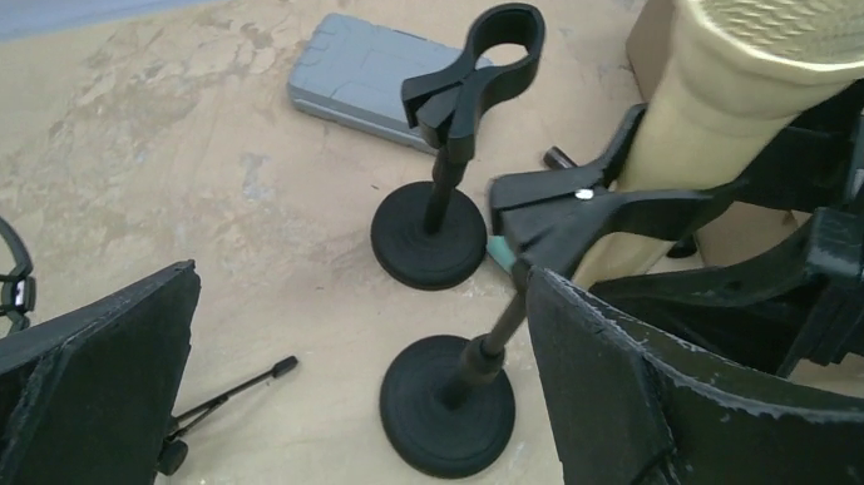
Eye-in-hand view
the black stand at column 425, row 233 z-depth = 20 in
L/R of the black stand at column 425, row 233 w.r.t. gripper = right
